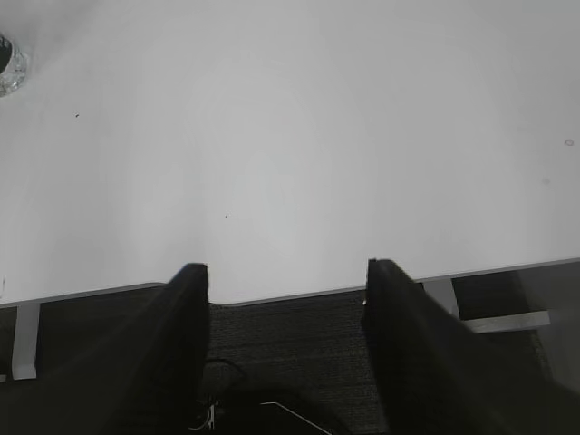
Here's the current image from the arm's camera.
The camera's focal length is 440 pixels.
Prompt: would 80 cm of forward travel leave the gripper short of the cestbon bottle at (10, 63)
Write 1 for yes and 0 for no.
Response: 0

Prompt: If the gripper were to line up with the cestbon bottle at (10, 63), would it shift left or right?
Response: left

